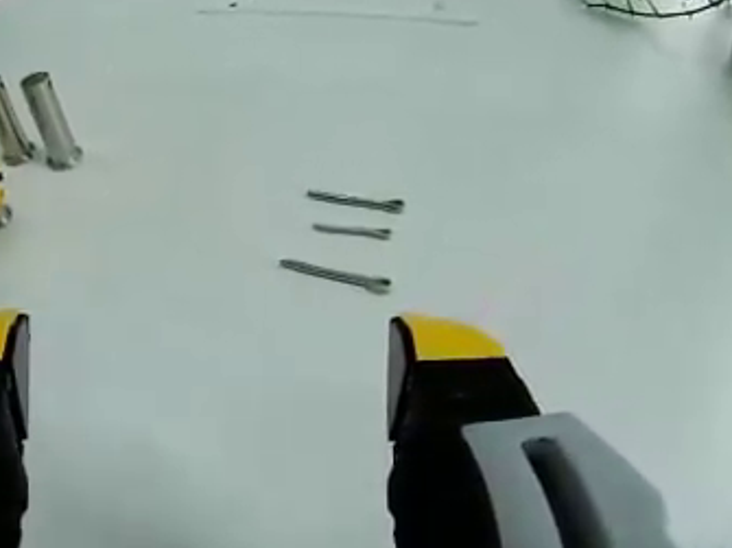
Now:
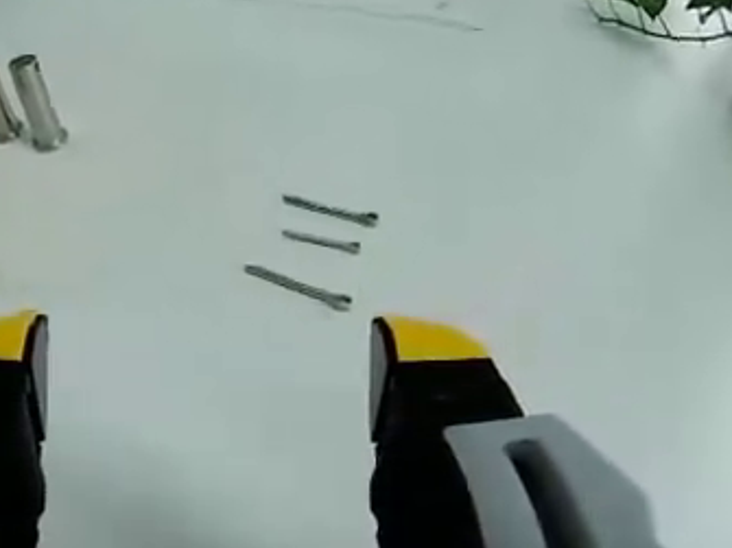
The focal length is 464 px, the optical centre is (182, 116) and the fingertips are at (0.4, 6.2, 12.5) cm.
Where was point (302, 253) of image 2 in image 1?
[335, 244]
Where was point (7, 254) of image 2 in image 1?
[28, 268]
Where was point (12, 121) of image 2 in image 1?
[24, 142]
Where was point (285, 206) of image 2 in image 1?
[310, 201]
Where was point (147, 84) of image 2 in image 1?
[158, 98]
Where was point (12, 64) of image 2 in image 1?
[23, 83]
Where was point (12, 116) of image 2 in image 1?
[24, 138]
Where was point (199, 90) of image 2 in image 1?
[211, 100]
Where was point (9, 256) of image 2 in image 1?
[30, 270]
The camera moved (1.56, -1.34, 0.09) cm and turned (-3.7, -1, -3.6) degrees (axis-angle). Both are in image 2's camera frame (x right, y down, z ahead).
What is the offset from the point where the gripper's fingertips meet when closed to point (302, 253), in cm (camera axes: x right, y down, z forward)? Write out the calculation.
Same point in image 1: (335, 244)
Lens distortion: too large to triangulate
Estimated depth ≈ 21.1 cm
Right of the camera ≈ 5.8 cm
Down from the camera ≈ 6.6 cm
Offset = (right, down, depth) - fingertips = (5.8, 6.6, 21.1) - (0.4, 6.2, 12.5) = (5.4, 0.4, 8.6) cm
Would the fingertips close on that exact spot? no
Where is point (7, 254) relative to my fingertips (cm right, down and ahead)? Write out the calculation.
Same point in image 1: (28, 268)
Lens distortion: too large to triangulate
Estimated depth ≈ 23.3 cm
Right of the camera ≈ -9.6 cm
Down from the camera ≈ 7.5 cm
Offset = (right, down, depth) - fingertips = (-9.6, 7.5, 23.3) - (0.4, 6.2, 12.5) = (-10.0, 1.3, 10.8) cm
Would the fingertips close on that exact spot? no
